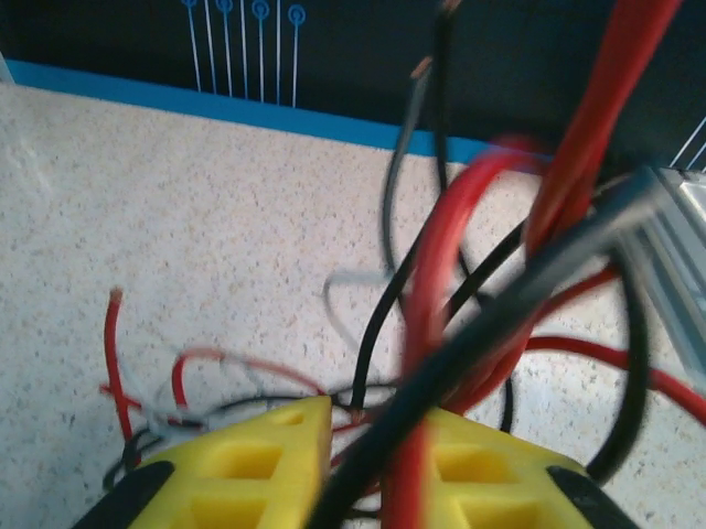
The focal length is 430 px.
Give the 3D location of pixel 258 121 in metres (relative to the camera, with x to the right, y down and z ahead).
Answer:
(-0.101, -0.153, 0.461)

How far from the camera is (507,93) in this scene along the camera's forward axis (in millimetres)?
444

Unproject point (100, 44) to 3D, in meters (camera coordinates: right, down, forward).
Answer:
(-0.278, -0.242, 0.468)

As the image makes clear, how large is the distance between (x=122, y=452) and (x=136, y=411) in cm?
2.1

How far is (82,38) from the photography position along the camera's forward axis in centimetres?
46.6

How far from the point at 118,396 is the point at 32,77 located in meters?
0.449

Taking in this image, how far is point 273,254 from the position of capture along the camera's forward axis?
31.3cm

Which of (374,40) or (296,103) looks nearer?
(374,40)

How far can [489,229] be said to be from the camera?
36.1 cm

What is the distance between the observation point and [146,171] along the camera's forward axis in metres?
0.363

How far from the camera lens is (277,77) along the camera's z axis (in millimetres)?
467

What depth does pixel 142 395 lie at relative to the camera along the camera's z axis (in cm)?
22.9

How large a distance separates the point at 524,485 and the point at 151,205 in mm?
338

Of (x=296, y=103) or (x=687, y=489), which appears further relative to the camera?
(x=296, y=103)

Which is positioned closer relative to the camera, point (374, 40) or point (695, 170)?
point (374, 40)

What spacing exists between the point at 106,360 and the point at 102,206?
0.466ft

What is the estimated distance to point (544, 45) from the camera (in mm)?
409
